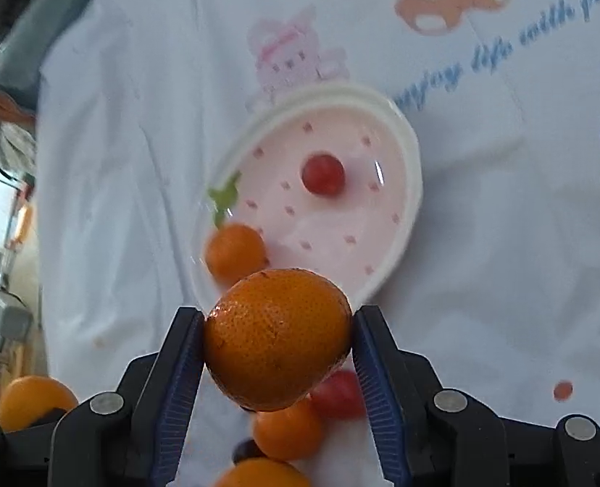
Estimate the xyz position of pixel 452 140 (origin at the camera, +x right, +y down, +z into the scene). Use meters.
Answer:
(0.097, -0.063, 0.265)

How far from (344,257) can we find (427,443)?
22.6 cm

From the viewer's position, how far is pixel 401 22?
12.63 inches

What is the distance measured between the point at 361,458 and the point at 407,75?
0.847 feet

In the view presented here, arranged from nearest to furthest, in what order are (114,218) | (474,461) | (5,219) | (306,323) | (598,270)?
(474,461)
(306,323)
(598,270)
(114,218)
(5,219)

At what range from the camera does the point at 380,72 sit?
322 millimetres

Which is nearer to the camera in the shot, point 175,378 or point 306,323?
point 175,378

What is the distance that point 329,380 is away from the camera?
0.245 meters

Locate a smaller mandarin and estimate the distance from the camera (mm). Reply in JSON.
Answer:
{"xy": [277, 349], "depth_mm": 105}

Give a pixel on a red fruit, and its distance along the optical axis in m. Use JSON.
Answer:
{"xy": [338, 394], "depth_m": 0.238}

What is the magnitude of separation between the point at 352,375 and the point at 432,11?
0.272m

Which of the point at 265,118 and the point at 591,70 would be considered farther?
the point at 265,118

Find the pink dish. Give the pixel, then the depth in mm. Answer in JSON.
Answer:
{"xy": [333, 224], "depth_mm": 313}

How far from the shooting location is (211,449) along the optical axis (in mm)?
290

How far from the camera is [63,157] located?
52.1 cm

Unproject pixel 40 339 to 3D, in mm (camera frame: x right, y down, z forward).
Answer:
(-1075, 423, 1613)

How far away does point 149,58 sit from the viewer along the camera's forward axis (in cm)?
54.2

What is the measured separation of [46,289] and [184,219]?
9.87 inches

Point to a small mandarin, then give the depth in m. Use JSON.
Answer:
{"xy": [235, 251], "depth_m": 0.320}

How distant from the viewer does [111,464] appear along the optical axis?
64mm

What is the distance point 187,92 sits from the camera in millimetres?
467

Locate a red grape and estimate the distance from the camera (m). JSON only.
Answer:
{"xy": [322, 174], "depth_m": 0.308}
